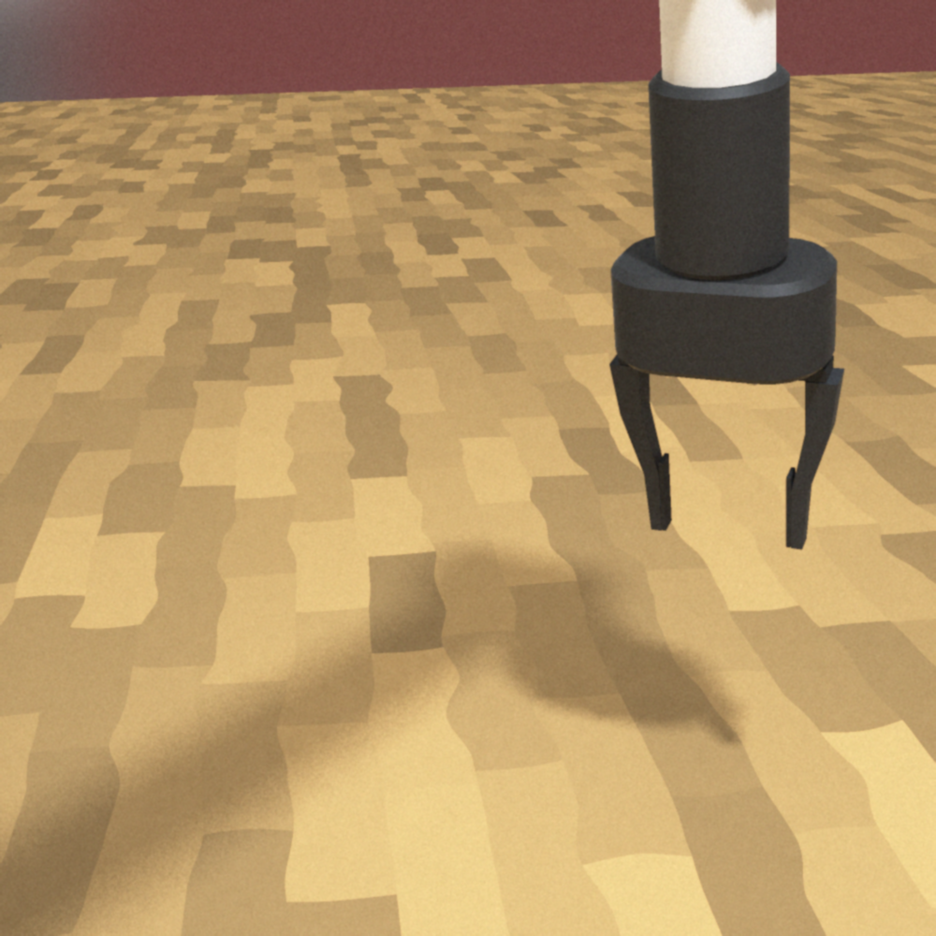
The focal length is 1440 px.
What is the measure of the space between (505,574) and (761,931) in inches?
15.09

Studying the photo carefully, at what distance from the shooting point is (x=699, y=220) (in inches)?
21.07

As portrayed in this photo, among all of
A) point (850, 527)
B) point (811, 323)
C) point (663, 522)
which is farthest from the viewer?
point (850, 527)

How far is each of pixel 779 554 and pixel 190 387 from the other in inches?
25.24

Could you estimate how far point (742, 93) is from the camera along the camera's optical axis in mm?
511

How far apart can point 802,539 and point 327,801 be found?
0.263 metres

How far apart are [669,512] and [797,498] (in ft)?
0.200

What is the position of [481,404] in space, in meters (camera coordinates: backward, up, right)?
(-1.305, 0.057, 0.012)

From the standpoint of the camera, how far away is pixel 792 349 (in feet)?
1.799

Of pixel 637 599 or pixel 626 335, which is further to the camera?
pixel 637 599

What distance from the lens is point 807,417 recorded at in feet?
1.901

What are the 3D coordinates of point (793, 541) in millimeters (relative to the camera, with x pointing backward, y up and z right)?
(-613, -31, 138)

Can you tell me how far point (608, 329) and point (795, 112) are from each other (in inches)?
86.49

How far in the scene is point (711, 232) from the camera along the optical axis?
0.536 meters

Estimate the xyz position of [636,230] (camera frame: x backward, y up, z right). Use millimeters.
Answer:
(-2096, 345, 244)

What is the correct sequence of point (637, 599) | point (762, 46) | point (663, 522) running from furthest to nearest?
point (637, 599) > point (663, 522) > point (762, 46)

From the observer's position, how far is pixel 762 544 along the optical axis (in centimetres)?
98.6

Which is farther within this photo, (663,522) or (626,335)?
(663,522)

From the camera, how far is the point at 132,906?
2.047 ft

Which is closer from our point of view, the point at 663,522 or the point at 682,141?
the point at 682,141

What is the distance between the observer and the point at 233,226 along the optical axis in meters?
2.209

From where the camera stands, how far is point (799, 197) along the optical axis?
2.344 m

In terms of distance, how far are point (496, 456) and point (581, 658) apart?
361 millimetres
